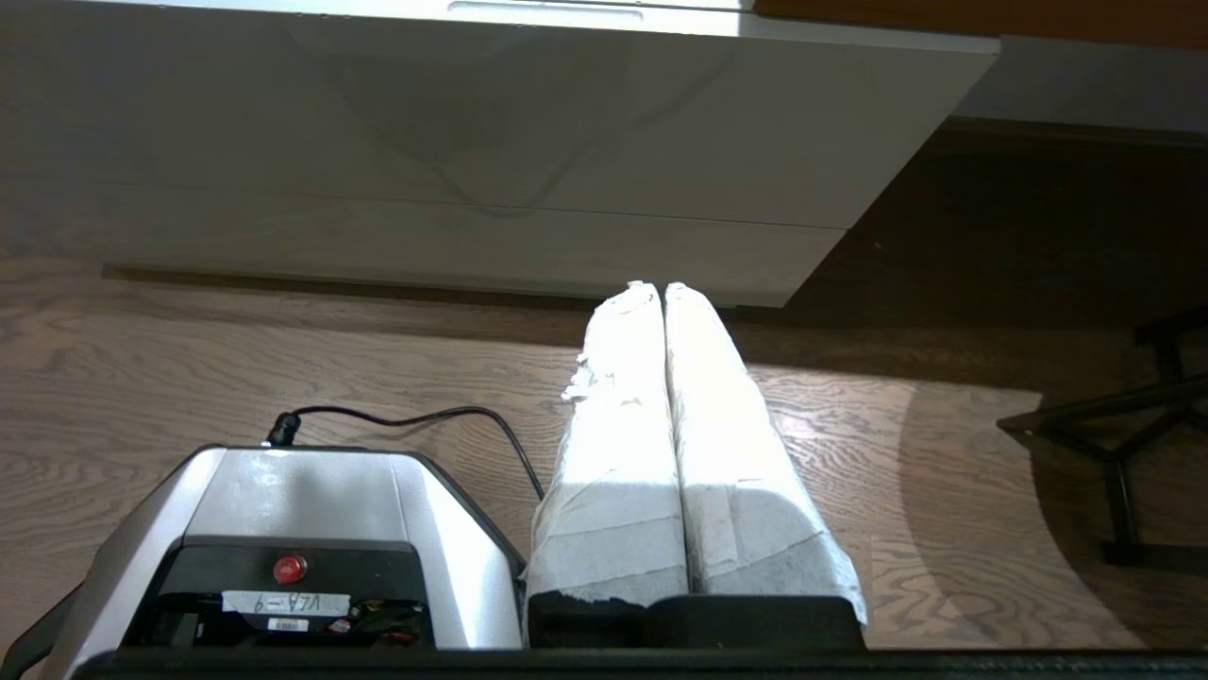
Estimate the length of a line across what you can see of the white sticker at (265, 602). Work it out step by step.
True size ≈ 12.8 cm
Edges: (221, 601), (349, 605)
Size in the image = √((349 − 221)² + (605 − 601)²) = 128 px
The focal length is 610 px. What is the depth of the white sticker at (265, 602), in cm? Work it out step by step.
Depth = focal length × true size / size in the image = 610 × 12.8 / 128 = 61.0 cm
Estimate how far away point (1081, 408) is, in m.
0.768
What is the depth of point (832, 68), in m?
0.391
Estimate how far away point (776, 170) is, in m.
0.512
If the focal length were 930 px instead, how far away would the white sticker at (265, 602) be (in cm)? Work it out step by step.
Depth = focal length × true size / size in the image = 930 × 12.8 / 128 = 93.0 cm
